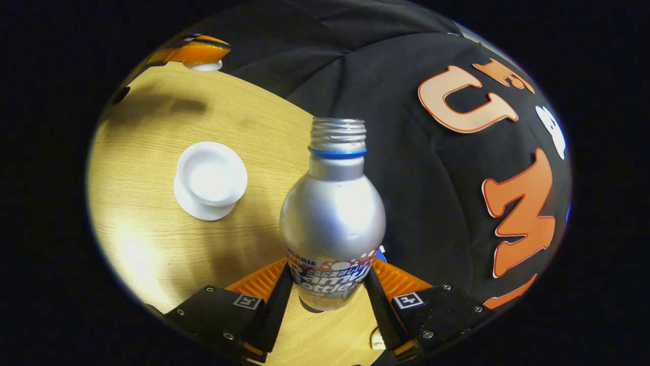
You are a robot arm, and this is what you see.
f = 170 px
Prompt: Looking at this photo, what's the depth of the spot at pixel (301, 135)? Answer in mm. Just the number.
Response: 402

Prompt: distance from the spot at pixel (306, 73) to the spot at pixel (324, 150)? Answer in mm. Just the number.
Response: 592

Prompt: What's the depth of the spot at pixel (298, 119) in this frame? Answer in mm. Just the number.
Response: 442

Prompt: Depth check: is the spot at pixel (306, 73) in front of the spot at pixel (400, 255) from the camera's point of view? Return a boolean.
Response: false

